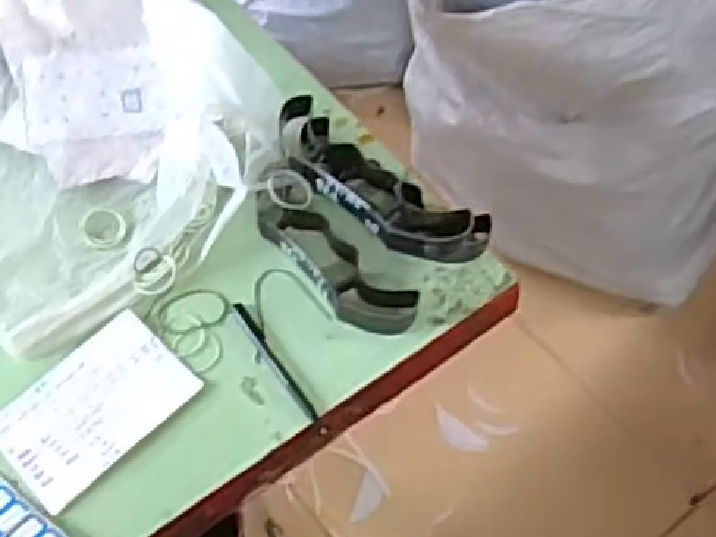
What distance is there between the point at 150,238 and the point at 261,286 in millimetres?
115

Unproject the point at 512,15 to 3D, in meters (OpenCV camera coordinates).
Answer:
(0.227, -0.385, 1.391)

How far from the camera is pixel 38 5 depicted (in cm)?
95.0

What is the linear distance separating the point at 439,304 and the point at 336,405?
0.135 meters

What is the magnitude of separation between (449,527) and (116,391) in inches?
34.47

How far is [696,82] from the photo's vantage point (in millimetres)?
1402

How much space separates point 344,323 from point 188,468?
0.183 metres

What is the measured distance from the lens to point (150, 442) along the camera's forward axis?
0.755m

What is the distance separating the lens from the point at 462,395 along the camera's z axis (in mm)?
1606

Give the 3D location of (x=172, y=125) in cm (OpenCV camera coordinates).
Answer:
(-18.4, -14.1, 88.0)

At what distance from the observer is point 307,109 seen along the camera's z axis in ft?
2.886

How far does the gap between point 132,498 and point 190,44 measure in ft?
1.506

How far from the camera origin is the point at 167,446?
754 millimetres

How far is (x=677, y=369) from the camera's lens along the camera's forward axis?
164.5 cm

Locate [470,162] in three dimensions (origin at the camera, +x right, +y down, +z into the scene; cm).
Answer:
(19.3, -19.5, 166.8)

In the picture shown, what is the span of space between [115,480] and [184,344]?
129mm

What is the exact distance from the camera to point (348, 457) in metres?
1.537

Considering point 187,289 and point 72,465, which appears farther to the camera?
point 187,289

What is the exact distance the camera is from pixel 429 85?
64.98 inches
